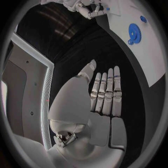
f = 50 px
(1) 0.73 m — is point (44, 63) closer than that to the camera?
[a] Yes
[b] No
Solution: [b]
